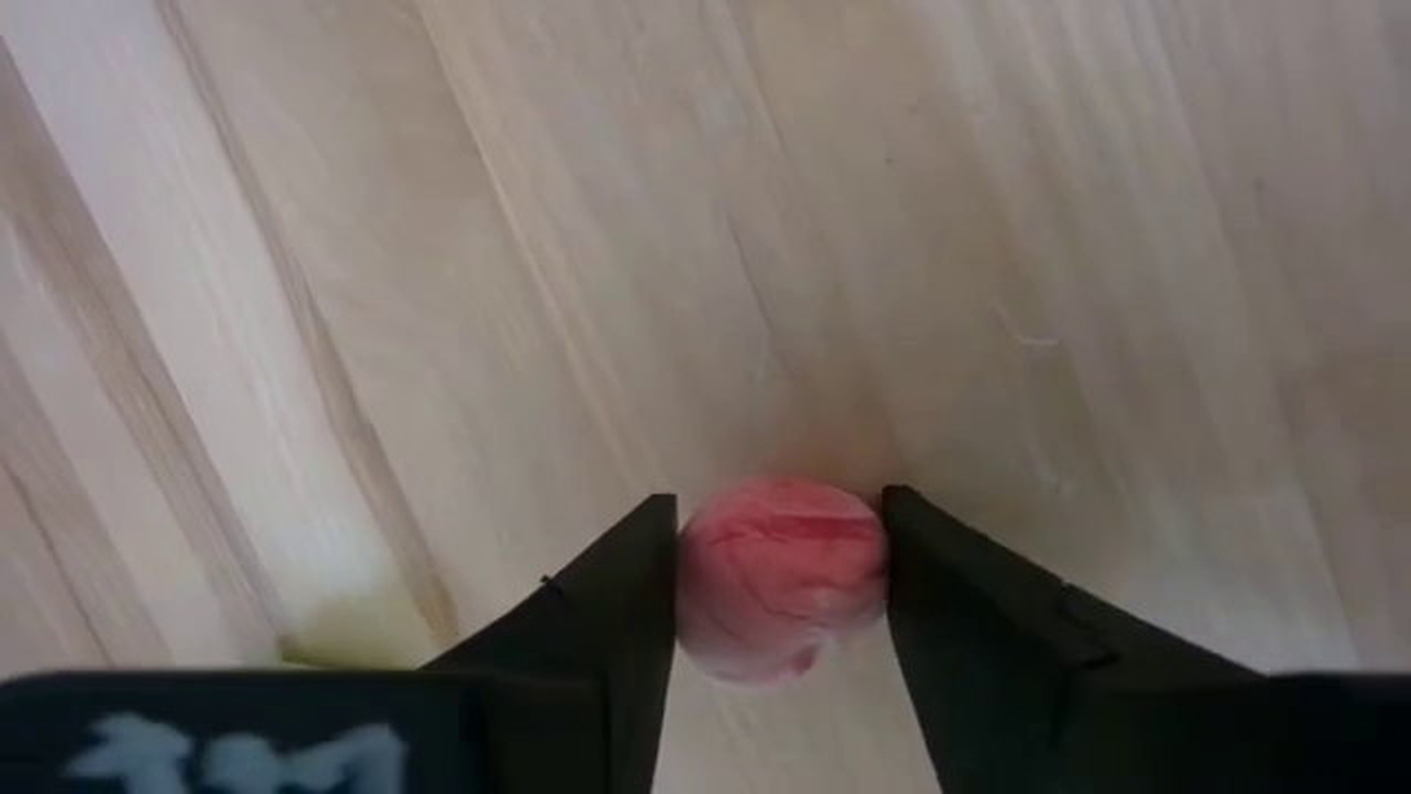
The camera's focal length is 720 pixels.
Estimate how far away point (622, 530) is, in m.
0.089
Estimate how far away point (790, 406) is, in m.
0.094
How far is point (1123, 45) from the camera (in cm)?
7.1
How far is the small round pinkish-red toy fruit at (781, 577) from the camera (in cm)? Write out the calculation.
Real size ≈ 2.6 cm
Edges: (781, 477), (781, 680)
Size in pixels = 680 - 477 = 203 px
Distance from the camera = focal length * real size / size in pixels = 720 * 2.6 / 203 = 9.2 cm
